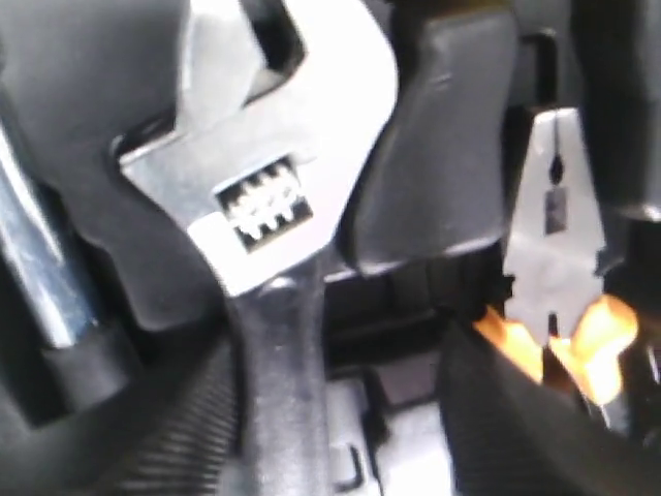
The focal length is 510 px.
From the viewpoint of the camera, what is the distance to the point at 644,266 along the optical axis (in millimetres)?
131

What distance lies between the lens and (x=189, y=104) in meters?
0.09

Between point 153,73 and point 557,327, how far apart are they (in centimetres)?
11.1

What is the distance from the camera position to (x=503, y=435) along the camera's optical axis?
8.1cm

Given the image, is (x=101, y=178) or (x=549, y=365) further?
(x=549, y=365)

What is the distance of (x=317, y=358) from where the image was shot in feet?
0.37

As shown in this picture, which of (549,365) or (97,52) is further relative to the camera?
(549,365)

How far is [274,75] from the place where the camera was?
0.09 meters

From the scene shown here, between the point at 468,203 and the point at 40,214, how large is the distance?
0.268ft

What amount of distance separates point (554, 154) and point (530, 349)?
51 mm

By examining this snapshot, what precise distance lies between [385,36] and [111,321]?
0.08m

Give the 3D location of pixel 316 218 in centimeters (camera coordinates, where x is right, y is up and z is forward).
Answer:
(-0.2, 0.2, 9.7)

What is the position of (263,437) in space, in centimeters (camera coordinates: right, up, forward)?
(-1.4, -4.7, 11.4)

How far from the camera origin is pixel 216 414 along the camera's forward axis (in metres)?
0.10

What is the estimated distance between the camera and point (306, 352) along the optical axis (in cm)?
10.9

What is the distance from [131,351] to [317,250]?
4.6 cm

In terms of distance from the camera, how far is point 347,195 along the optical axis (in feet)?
0.32

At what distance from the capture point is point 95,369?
103 millimetres

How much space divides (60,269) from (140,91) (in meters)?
0.04

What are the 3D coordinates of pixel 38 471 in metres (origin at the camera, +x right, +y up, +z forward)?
(-0.031, -0.026, 0.054)
